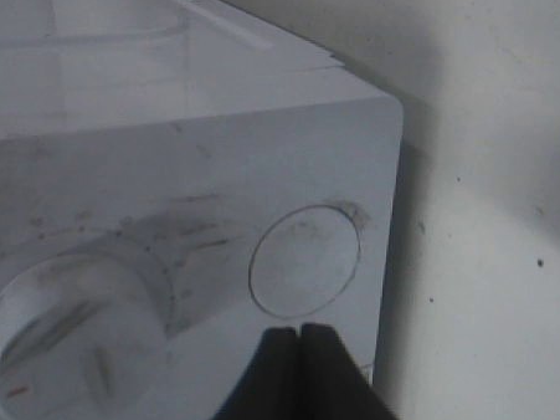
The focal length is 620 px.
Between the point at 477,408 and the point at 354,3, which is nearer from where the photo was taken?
the point at 477,408

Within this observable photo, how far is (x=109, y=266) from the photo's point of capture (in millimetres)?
141

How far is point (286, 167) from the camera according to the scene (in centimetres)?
15.9

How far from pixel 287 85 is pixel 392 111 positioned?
0.097 feet

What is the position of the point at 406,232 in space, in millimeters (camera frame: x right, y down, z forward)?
(43, 8, 208)

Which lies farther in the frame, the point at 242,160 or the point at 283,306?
the point at 283,306

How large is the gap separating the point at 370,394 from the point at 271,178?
3.08 inches

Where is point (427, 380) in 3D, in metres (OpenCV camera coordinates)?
(0.050, 0.058, 0.210)

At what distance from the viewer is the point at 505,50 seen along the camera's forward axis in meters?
0.157

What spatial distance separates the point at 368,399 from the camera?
8.8cm

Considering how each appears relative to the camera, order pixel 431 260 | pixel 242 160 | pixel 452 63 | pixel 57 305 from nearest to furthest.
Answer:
pixel 57 305, pixel 242 160, pixel 452 63, pixel 431 260

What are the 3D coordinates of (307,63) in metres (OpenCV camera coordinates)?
(0.008, -0.045, 0.191)

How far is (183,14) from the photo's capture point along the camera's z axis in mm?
253

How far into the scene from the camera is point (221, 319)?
0.554 feet

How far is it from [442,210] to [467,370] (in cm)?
5.0

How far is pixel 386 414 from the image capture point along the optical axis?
0.278ft

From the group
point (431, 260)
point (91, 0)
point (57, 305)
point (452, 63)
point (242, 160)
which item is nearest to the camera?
point (57, 305)

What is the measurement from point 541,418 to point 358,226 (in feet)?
0.231

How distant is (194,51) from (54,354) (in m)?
0.106

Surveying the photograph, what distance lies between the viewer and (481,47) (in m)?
0.165

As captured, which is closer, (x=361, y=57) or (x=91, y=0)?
(x=361, y=57)

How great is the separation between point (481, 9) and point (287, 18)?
115mm

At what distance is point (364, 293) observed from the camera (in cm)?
18.9
